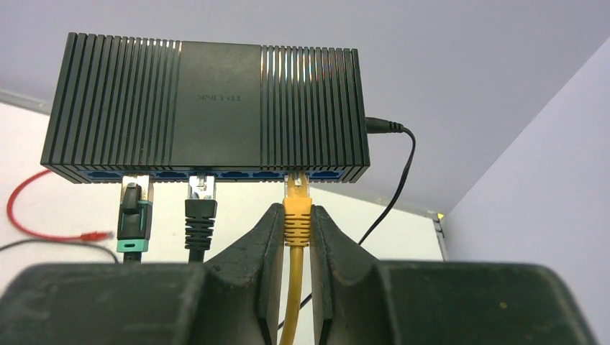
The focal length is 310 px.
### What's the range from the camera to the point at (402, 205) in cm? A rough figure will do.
I'd estimate 74 centimeters.

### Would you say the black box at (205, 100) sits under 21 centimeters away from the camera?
Yes

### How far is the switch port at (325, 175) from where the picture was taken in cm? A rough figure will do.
Around 15 centimeters.

